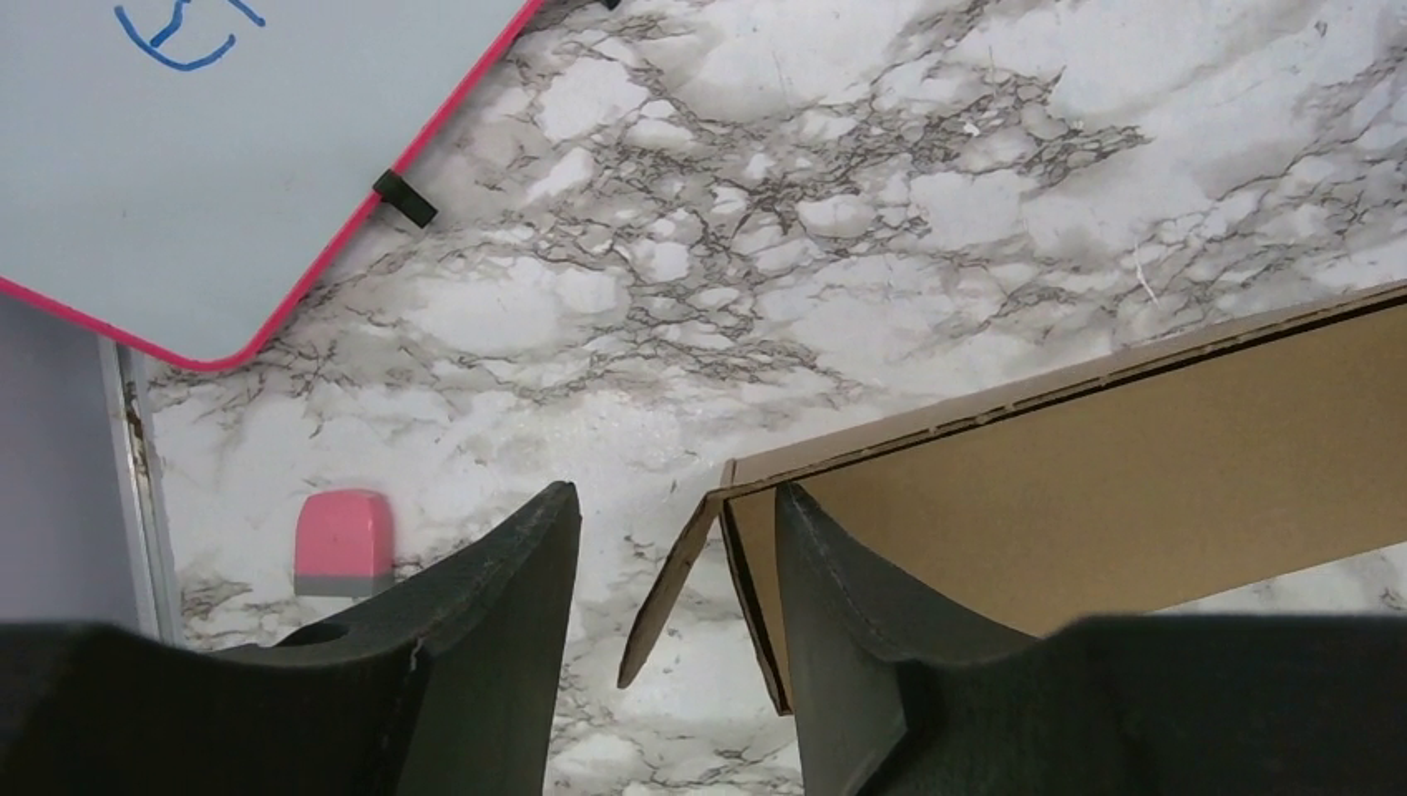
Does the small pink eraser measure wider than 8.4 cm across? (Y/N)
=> N
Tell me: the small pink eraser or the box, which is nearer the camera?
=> The box is nearer the lens.
